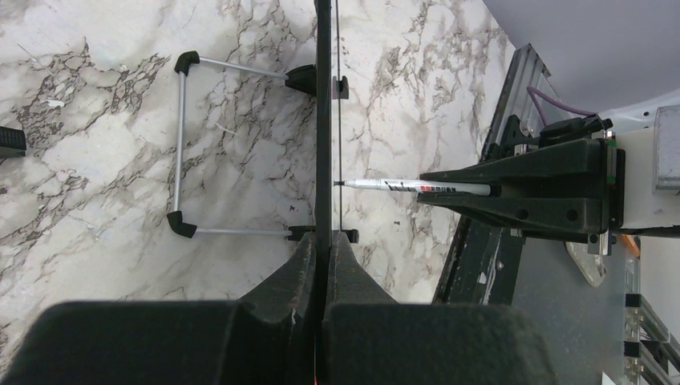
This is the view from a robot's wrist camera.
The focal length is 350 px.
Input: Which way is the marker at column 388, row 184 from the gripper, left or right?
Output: right
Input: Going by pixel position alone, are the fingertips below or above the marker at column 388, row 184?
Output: below
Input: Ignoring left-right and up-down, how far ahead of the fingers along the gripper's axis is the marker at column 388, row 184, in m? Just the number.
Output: 0.107
